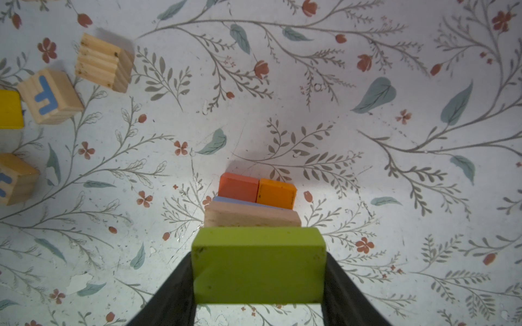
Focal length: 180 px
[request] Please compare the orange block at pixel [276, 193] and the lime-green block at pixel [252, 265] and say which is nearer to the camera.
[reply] Should be the lime-green block.
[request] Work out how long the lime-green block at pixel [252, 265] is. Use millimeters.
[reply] 59 mm end to end.
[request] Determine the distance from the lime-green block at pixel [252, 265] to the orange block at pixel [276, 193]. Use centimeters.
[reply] Close to 6.3 cm.
